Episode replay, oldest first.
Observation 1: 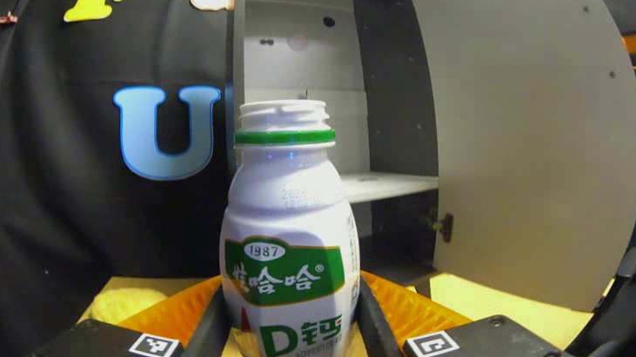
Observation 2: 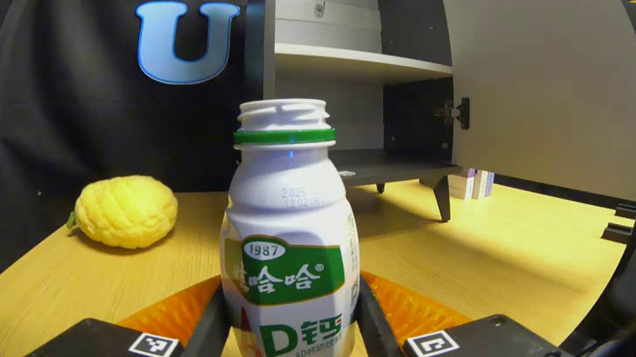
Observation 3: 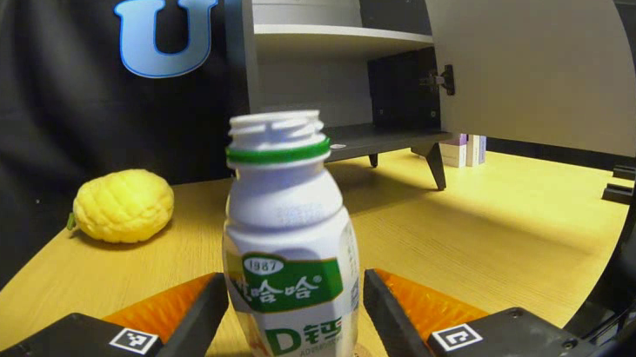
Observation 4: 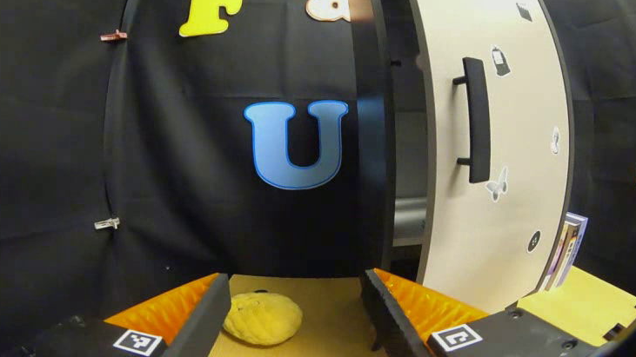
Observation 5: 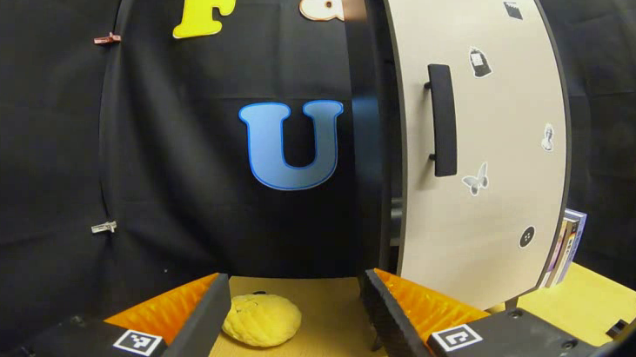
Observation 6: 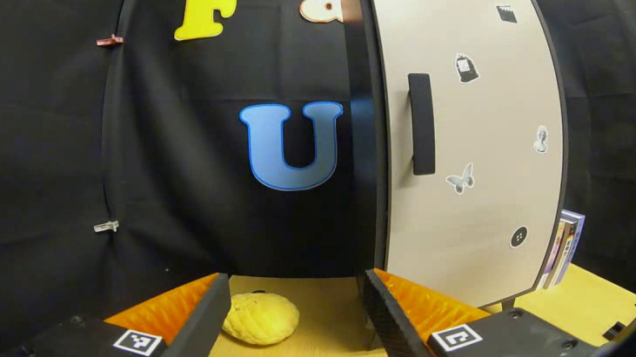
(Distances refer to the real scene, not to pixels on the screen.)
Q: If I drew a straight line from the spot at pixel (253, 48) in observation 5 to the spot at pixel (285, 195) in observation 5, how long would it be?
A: It's about 56.6 centimeters.
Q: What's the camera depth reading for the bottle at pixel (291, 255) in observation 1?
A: The bottle at pixel (291, 255) in observation 1 sits about 9.2 centimeters away.
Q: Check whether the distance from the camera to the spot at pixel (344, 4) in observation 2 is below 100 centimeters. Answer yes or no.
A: Yes
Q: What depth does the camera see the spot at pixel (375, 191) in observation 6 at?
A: I'd say 42.8 centimeters.
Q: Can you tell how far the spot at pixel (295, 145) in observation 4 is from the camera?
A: Its depth is about 87.3 centimeters.
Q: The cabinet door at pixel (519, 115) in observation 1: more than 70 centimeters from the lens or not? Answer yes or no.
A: No
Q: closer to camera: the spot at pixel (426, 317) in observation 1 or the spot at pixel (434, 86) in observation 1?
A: the spot at pixel (426, 317) in observation 1
